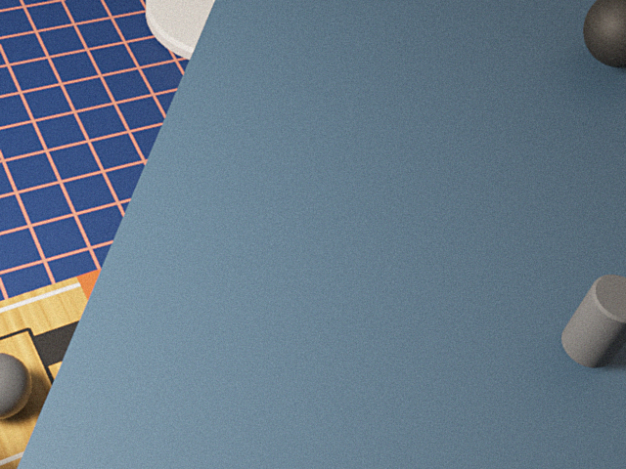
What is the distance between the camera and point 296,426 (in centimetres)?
37.6

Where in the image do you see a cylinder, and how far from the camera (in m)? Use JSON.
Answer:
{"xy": [598, 323], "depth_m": 0.393}

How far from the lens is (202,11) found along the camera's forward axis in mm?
868

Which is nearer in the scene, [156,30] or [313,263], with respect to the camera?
[313,263]

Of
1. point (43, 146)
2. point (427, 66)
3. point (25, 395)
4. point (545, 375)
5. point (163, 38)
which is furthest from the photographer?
point (163, 38)

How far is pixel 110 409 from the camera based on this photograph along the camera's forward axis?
0.368 meters

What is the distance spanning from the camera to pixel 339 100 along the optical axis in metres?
0.488

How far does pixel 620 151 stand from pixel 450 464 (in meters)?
0.200

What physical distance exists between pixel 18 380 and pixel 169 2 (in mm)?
391

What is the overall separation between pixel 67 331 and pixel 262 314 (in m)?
0.301

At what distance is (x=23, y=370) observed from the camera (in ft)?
2.003

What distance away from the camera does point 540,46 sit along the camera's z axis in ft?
1.765

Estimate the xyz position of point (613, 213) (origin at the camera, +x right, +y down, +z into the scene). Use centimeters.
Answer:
(13.8, -1.0, 47.0)

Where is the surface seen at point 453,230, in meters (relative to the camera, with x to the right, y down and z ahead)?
(0.061, -0.002, 0.448)

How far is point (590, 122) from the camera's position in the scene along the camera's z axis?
0.507 metres

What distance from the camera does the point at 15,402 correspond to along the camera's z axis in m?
0.603

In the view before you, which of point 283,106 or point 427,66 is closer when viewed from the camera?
point 283,106

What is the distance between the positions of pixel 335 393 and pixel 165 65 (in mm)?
510
